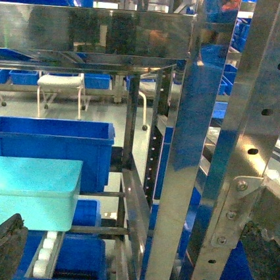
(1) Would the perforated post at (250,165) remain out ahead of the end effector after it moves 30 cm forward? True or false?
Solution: False
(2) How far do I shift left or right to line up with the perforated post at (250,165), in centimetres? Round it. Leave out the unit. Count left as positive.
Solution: -16
